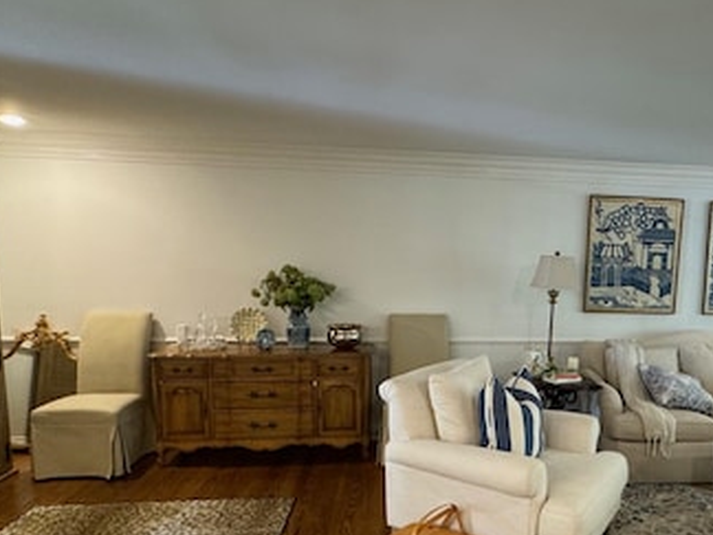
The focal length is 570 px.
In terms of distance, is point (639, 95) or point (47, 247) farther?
point (47, 247)

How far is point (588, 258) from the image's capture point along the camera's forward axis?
4.48 m

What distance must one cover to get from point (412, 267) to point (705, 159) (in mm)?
2446

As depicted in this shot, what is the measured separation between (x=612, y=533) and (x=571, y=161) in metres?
2.87

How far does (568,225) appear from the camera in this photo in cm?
450

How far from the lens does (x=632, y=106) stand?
2.84 m

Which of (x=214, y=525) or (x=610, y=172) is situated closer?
(x=214, y=525)

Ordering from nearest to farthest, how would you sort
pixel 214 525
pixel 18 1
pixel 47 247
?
pixel 18 1, pixel 214 525, pixel 47 247

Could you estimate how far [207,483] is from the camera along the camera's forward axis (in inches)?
154

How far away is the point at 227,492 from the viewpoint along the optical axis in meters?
3.75

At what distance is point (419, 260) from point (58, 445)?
109 inches

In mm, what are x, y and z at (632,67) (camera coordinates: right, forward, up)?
(1170, 2301, 837)

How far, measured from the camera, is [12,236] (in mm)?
4866

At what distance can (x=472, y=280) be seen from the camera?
4580mm

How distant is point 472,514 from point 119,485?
100 inches

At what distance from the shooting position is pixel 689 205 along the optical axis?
14.4ft

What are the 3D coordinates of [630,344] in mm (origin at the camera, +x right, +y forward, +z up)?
(2097, 3948, -580)

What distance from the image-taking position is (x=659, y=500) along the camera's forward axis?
10.3 ft

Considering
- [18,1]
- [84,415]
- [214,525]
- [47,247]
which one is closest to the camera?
[18,1]

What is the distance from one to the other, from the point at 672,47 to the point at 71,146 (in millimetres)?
4154

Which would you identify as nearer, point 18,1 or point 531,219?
point 18,1

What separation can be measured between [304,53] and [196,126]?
1770 mm

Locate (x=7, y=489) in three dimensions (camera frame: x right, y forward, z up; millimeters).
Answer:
(-2127, 4002, -1444)
